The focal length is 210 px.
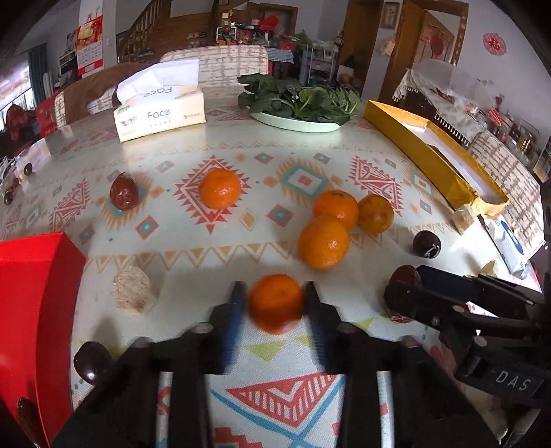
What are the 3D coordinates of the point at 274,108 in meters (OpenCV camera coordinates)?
(0.000, -0.178, 0.267)

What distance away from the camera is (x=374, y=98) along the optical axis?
221.8cm

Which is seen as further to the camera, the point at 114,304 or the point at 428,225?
the point at 428,225

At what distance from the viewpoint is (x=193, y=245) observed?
0.150 m

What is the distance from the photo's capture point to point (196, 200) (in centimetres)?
17.9

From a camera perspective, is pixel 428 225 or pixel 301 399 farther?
pixel 428 225

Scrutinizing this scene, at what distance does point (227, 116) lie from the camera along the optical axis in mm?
308

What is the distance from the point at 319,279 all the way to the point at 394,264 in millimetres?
71

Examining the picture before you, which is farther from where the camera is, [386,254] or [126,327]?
[386,254]

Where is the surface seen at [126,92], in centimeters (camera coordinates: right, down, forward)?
(-22.3, -21.0, 20.7)

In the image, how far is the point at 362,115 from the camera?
0.404m

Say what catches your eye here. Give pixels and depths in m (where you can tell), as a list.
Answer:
- small orange (275, 302): 0.103 m
- lone orange (219, 188): 0.156 m
- red tray (30, 292)

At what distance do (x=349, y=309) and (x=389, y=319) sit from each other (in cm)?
3.3

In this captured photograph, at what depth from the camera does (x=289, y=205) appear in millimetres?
185

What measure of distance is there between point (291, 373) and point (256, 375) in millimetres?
20

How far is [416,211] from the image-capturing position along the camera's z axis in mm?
205

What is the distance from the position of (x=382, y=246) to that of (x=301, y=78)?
4.064 meters

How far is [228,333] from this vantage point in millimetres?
77
